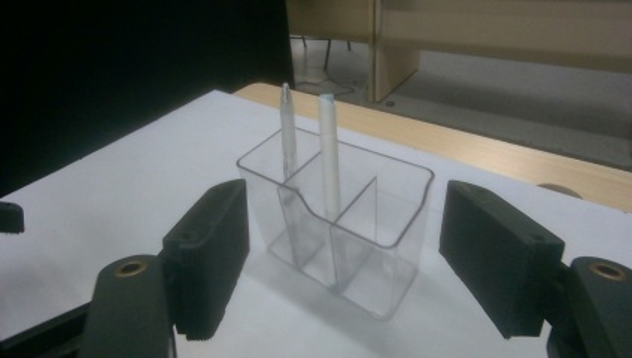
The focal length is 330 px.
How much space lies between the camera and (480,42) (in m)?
1.460

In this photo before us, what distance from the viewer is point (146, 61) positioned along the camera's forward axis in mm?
1010

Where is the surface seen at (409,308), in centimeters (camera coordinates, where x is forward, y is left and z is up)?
(24.4, -7.1, -9.7)

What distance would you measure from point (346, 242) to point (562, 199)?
24.6 centimetres

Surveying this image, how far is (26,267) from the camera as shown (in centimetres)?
31.5

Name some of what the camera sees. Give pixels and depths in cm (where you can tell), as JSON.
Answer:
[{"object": "clear pen", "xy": [288, 137]}, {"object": "white pen", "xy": [328, 157], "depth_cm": 23.7}, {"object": "clear plastic holder", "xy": [351, 230]}]

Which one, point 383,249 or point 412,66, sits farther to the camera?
point 412,66

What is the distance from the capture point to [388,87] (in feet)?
6.337

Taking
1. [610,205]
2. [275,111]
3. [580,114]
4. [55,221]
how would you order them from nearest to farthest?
[610,205], [55,221], [275,111], [580,114]

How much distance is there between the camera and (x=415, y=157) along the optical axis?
1.266 feet

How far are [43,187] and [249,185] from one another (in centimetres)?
35.0

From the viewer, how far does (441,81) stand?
2048mm

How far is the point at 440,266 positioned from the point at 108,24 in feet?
3.520

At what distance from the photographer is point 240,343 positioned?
237mm

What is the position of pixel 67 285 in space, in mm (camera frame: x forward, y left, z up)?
(294, 226, -97)

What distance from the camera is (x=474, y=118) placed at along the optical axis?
1.684m

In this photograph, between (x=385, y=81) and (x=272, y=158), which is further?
(x=385, y=81)

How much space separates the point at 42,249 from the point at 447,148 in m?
0.481
